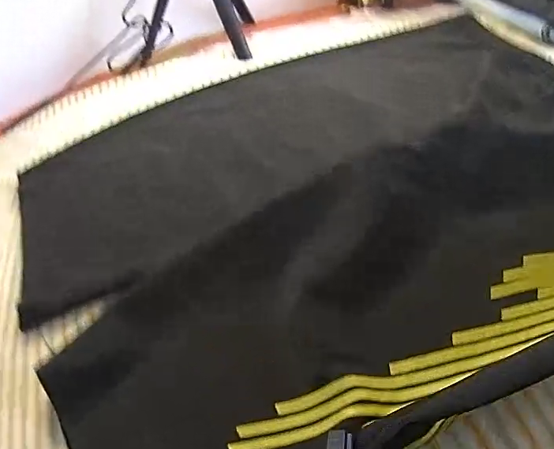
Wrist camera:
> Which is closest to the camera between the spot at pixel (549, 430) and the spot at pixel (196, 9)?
The spot at pixel (549, 430).
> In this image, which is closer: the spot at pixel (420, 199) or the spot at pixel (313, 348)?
The spot at pixel (313, 348).
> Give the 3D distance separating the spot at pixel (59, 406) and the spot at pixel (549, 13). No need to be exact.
552 mm.
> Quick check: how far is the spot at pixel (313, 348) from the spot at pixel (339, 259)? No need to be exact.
46 mm.
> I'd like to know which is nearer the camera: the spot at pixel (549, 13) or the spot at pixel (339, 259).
The spot at pixel (339, 259).
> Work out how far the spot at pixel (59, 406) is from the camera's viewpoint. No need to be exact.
193 mm.
